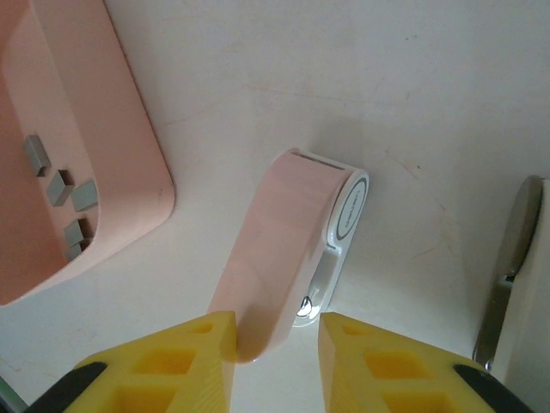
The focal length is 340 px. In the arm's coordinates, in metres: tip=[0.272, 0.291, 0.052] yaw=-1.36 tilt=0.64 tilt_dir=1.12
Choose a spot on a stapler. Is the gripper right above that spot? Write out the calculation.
Stapler: at (284, 241)
Going straight down, the gripper lands at: (278, 327)
Error right in the image ≈ 0.000 m
Error up in the image ≈ 0.025 m
Image right, in the arm's axes = (cos(yaw), sin(yaw)) = (cos(-1.36), sin(-1.36)) = (0.209, -0.978)
Image up, in the arm's axes = (-sin(yaw), cos(yaw)) = (0.978, 0.209)
Move = error right · image right + error up · image up = 0.000 · (0.209, -0.978) + 0.025 · (0.978, 0.209) = (0.024, 0.005) m
Goal = tip + move = (0.272, 0.291) + (0.024, 0.005) = (0.296, 0.296) m
Distance to move = √(0.024² + 0.005²) = 0.025 m
Lined up (within 0.02 m)? 0.025 ≥ 0.02, so no
